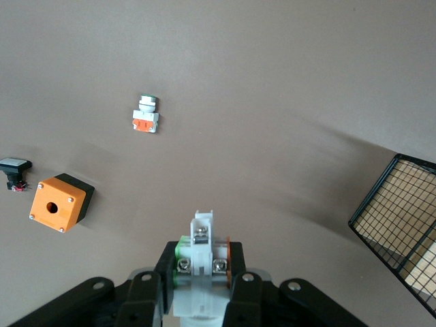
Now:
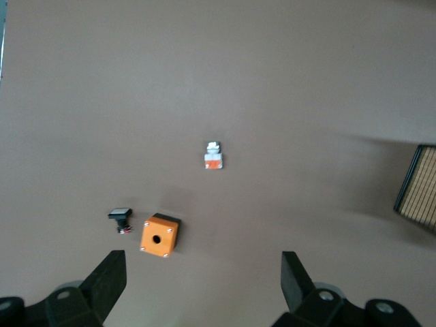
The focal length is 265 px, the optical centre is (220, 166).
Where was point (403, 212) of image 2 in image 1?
[358, 230]
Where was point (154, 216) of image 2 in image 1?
[57, 177]
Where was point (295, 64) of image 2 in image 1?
[275, 14]
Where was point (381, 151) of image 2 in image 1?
[352, 152]
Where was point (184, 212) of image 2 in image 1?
[99, 179]
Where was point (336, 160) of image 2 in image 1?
[297, 152]
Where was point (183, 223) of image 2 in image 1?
[97, 192]
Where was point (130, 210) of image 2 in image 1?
[29, 163]
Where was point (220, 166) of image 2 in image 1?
[152, 130]
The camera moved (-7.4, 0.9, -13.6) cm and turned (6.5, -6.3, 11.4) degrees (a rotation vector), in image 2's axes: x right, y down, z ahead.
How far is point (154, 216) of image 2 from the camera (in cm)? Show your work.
In image 1: (57, 177)
Lens distortion: small
Without the rotation = (57, 177) rotated by (-6.5, 6.3, -11.4) degrees = (100, 234)
Shift in x = 100 - 154 = -54 px
Pixels from centre = 100 - 220 = -120 px
Depth = (focal length · move right - pixels from centre · move ahead) / shift = (265 · (-7.4) - (-120) · (-13.6)) / (-54) = (-1961 - 1632) / (-54) = -3593 / (-54) = 66.5 cm
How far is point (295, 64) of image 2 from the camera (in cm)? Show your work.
In image 1: (275, 14)
Lens distortion: small
Without the rotation = (275, 14) rotated by (-6.5, 6.3, -11.4) degrees = (274, 38)
Shift in y = 38 - 64 = -26 px
Pixels from centre = 38 - 166 = -128 px
Depth = (focal length · move down - pixels from centre · move ahead) / shift = (265 · 0.9 - (-128) · (-13.6)) / (-26) = (238.5 - 1740.8) / (-26) = -1502.3 / (-26) = 57.8 cm
